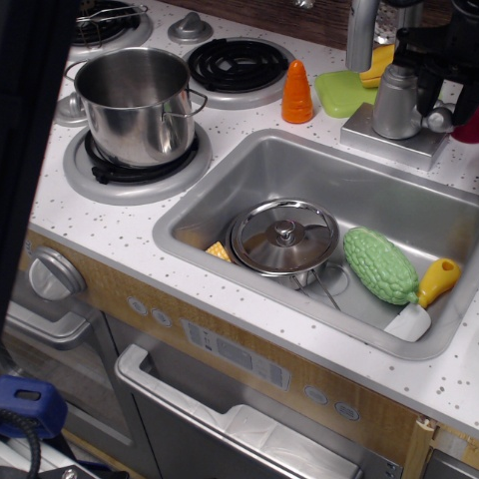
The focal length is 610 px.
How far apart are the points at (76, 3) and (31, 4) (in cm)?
1.1
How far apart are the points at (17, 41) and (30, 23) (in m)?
0.005
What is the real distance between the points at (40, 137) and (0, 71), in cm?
2.0
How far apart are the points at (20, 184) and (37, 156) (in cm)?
0.8
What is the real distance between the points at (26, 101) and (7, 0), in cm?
2.3
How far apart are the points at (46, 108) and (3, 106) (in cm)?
1.1
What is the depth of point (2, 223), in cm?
15.2
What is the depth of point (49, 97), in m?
0.146
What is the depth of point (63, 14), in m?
0.139
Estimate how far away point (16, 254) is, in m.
0.160
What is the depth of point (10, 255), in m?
0.159
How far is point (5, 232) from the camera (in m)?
0.154
